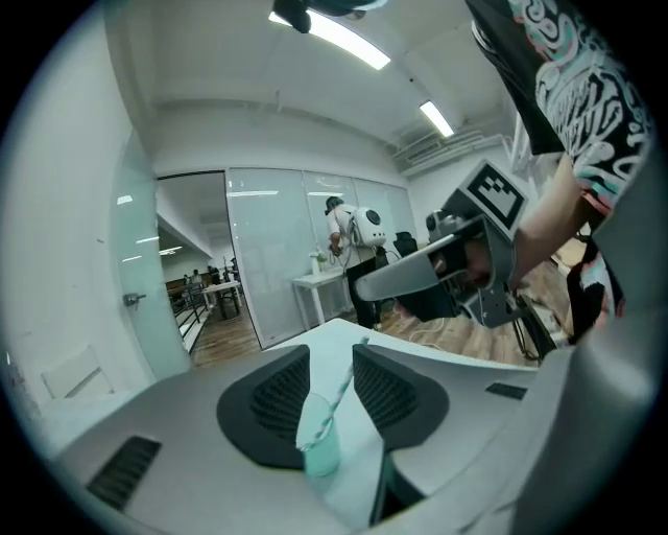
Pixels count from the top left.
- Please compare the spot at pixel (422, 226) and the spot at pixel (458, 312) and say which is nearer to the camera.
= spot at pixel (458, 312)
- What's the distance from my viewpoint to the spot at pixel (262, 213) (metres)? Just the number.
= 1.83
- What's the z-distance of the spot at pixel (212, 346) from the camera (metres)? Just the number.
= 1.89
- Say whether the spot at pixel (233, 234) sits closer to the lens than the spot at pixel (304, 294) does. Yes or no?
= Yes
